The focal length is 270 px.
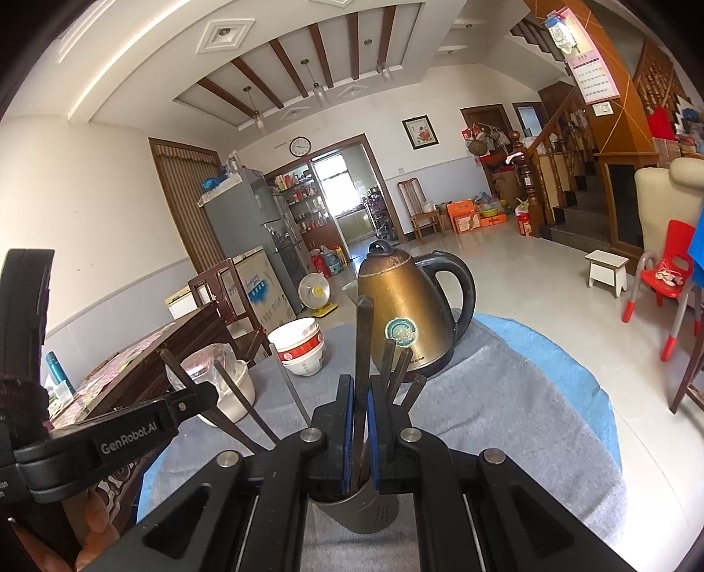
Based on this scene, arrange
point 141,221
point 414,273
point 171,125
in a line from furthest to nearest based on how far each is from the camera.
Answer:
point 171,125 → point 141,221 → point 414,273

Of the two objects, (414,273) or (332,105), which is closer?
(414,273)

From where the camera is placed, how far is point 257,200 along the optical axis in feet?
8.709

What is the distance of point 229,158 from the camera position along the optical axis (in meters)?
2.437

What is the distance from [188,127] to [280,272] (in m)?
2.235

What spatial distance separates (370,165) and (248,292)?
131.27 inches

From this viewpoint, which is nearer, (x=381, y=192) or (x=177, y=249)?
(x=177, y=249)

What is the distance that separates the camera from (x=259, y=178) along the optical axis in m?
2.898

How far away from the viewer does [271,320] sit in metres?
2.215

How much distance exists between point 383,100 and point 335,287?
10.843ft

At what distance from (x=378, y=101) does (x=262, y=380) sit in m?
4.695

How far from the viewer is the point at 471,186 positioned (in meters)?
4.056

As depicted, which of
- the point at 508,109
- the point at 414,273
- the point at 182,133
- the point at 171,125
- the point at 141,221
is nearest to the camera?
the point at 414,273

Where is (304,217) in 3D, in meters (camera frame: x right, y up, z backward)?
(-0.886, 1.596, -4.395)

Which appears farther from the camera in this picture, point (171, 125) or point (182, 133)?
point (182, 133)

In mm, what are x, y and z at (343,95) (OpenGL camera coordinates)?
(-196, 3355, -3240)

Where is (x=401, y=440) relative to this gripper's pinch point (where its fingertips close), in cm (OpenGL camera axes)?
(1.3, -0.4, 5.3)

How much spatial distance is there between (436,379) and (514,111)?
18.366ft

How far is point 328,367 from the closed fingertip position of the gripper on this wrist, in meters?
0.481

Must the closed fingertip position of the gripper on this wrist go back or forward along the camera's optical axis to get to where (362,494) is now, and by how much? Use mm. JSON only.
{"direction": "forward", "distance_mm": 68}

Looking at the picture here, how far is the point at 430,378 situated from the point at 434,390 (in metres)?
0.036

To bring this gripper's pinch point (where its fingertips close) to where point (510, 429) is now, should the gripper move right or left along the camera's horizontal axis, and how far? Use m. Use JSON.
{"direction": "right", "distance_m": 0.195}

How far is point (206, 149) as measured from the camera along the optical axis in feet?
9.592

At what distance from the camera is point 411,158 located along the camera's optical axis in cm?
395.2

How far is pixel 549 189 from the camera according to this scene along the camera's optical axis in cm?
214.1

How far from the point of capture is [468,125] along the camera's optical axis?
361.7 centimetres

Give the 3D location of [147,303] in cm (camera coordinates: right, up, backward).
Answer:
(-155.4, 5.5, -157.2)
